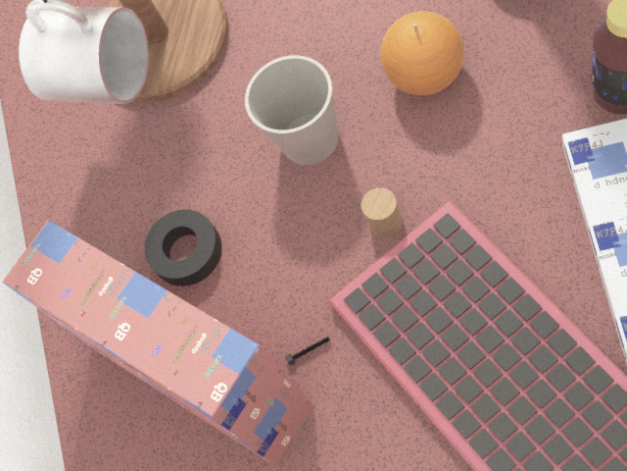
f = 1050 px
Estimate the real-world distance between the bolt at x=308, y=349 and the point at x=135, y=161. 10.1 inches
What's the range from the camera to the cup at x=292, y=106? 36.3 inches
Any idea how far the cylinder at x=382, y=212 is from the cup at x=292, y=106? 5.7 inches
